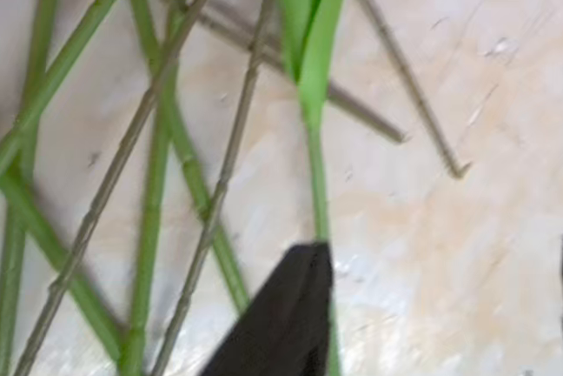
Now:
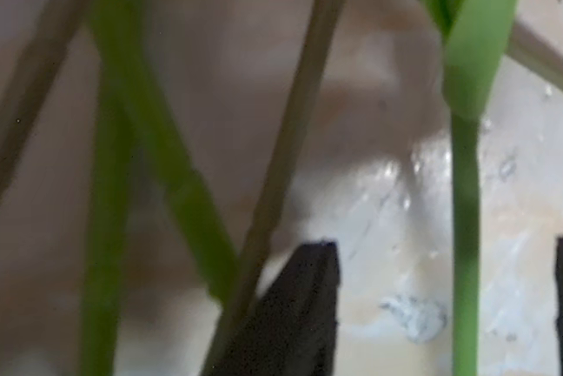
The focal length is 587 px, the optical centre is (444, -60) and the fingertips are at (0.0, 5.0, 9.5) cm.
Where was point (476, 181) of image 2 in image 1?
[324, 179]
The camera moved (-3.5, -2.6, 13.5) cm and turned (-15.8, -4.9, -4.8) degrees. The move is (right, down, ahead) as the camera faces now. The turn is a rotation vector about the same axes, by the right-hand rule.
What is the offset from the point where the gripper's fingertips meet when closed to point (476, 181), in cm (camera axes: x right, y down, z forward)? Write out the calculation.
Same point in image 1: (324, 179)
Lens distortion: small, but non-square pixels can throw off triangulation
Depth by eye ≈ 11.2 cm
Right of the camera ≈ 0.6 cm
Down from the camera ≈ 4.3 cm
Offset = (right, down, depth) − fingertips = (0.6, 4.3, 11.2) − (0.0, 5.0, 9.5) = (0.6, -0.7, 1.7) cm
Is that point where the fingertips would close? no
